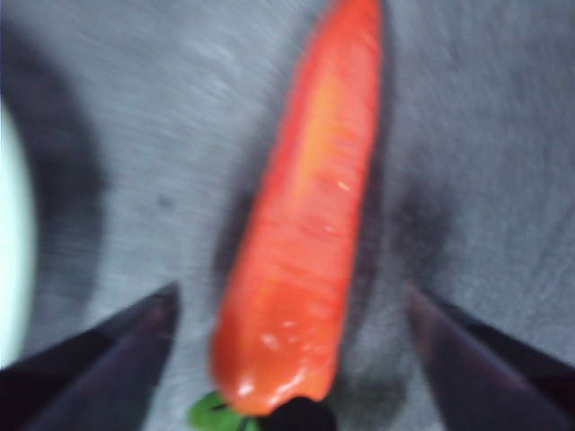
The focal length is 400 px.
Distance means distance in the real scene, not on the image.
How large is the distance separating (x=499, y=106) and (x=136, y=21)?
0.139 metres

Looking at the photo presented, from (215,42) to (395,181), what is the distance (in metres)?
0.086

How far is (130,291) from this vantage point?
0.155m

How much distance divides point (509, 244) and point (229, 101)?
0.366ft

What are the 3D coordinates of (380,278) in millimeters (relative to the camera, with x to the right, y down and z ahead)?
(30, 23, 142)

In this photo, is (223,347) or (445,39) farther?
(445,39)

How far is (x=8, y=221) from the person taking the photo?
0.143 m

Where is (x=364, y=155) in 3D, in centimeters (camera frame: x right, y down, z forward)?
(2.2, -1.8, 12.6)

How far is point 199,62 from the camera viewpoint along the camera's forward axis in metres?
0.155

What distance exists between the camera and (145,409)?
0.386ft

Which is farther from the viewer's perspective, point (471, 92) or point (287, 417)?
point (471, 92)

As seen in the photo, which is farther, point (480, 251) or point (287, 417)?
point (480, 251)

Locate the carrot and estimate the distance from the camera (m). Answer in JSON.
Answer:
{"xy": [300, 233], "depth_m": 0.117}

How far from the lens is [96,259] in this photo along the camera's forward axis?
0.516 feet

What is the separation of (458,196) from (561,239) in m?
0.036

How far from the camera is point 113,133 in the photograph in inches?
6.23

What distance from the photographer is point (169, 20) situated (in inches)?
6.19

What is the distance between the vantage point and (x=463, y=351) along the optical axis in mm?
109
